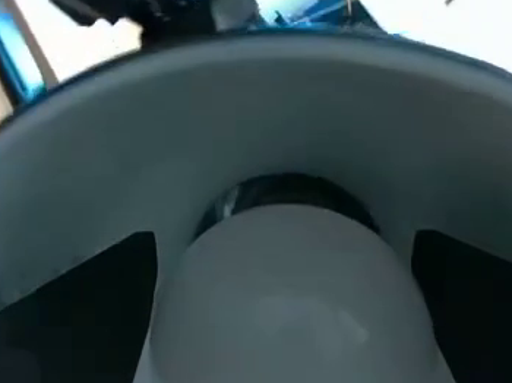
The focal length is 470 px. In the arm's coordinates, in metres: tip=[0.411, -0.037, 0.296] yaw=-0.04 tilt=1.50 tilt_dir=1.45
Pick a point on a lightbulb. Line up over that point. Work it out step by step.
Lightbulb: pixel (283, 307)
Spot straight below the gripper: below the image
Error right in the image ≈ -0.002 m
Error up in the image ≈ -0.018 m, after correcting for the viewing angle (in raw pixels, the point is above the landing spot)
Image right, in the arm's axes = (cos(yaw), sin(yaw)) = (cos(-0.04), sin(-0.04)) = (0.999, -0.040)
Image up, in the arm's axes = (-sin(yaw), cos(yaw)) = (0.040, 0.999)
Move = error right × image right + error up × image up = -0.002 × (0.999, -0.040) + (-0.018) × (0.040, 0.999) = (-0.003, -0.018) m
Target = tip + move = (0.411, -0.037) + (-0.003, -0.018) = (0.408, -0.055) m
Distance to move = √((-0.003)² + (-0.018)²) = 0.018 m
Lined up before the move (within 0.02 m)? 0.018 < 0.02, so yes
